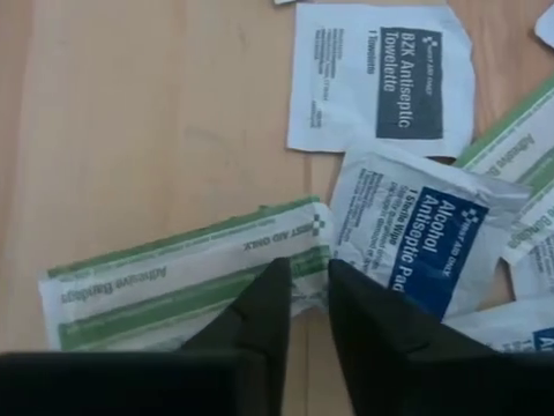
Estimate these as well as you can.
1. i need the depth for pixel (x=337, y=388)
Close to 9.7cm.
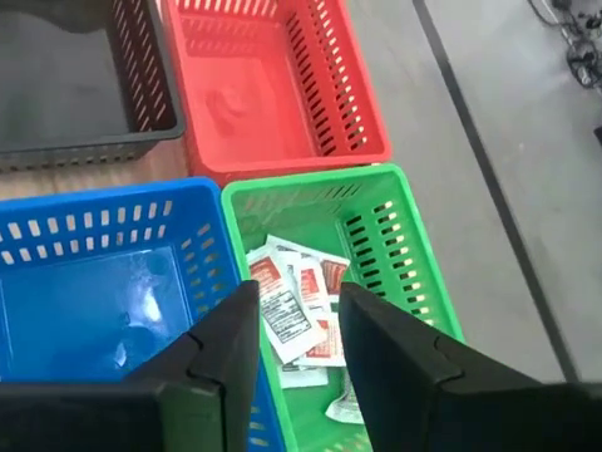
2. i need the depth for pixel (x=398, y=289)
Close to 24.8cm.
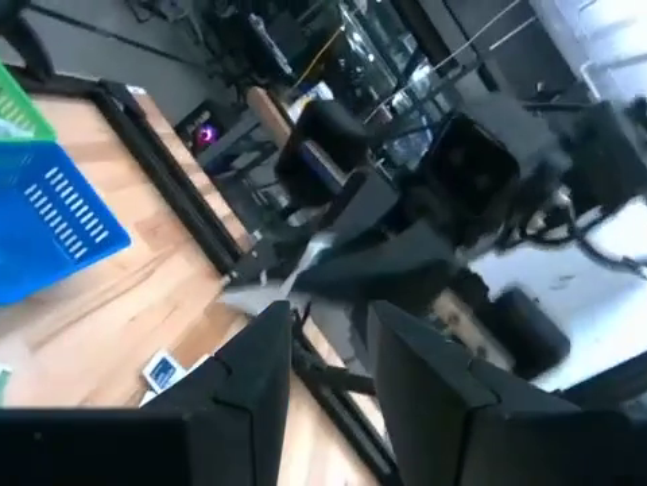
3. i need the depth for pixel (x=82, y=89)
Close to 54.1cm.
